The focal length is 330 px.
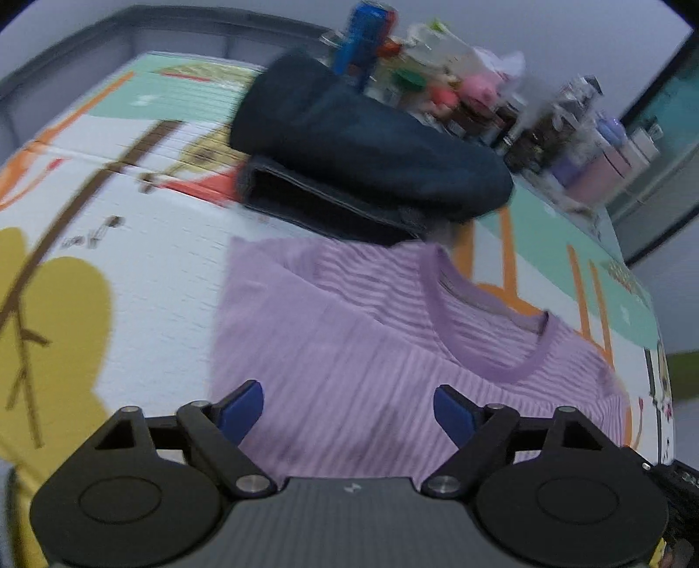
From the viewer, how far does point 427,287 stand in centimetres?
26.1

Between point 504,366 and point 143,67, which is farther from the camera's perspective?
point 143,67

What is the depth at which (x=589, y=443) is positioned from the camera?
68mm

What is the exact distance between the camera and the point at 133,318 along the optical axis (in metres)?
0.197

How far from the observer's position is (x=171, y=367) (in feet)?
0.634

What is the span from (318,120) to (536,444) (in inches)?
11.11

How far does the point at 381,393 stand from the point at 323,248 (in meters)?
0.119

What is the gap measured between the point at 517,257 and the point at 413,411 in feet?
0.882

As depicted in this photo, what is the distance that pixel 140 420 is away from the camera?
0.077 m

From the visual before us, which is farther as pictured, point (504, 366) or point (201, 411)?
point (504, 366)

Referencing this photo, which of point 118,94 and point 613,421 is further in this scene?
point 118,94

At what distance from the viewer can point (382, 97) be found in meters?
0.435

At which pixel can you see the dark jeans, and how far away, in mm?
(367, 175), 263 mm

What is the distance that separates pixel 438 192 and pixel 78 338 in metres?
0.313

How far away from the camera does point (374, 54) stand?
38.2 centimetres

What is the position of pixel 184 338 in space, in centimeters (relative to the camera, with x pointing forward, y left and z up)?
(20.5, 11.5, -2.1)

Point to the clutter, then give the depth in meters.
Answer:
[463,90], 0.457 meters

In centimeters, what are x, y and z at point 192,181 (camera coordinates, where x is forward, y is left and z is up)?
(27.6, 15.5, 12.4)

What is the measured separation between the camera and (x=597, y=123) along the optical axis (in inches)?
17.25
